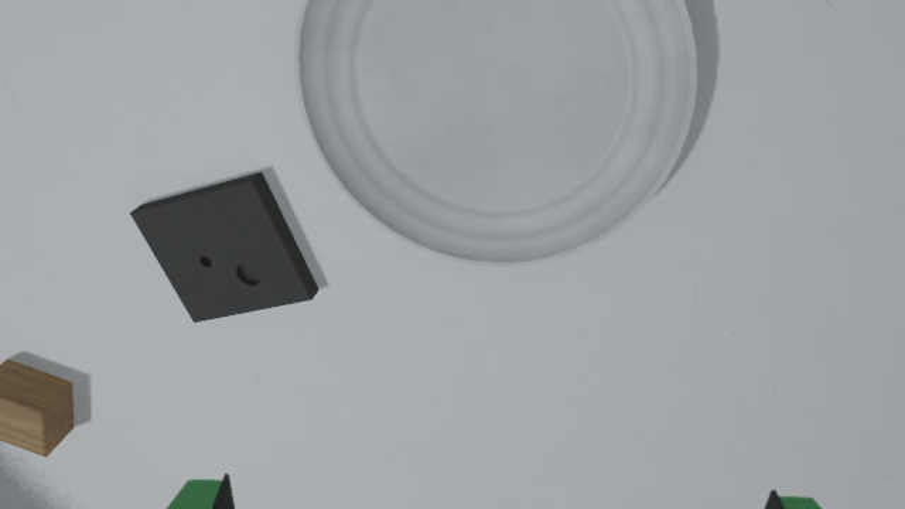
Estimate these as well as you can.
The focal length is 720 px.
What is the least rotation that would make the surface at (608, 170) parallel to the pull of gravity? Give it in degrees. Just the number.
75

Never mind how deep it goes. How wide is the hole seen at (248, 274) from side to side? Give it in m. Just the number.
0.013

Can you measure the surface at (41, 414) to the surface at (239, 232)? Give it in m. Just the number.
0.185

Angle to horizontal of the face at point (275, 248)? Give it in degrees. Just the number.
1

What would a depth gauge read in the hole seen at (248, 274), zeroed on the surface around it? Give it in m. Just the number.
0.004

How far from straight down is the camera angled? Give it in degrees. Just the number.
32

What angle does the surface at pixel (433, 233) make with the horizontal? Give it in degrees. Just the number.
22

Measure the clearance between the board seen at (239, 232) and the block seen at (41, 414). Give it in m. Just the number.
0.118

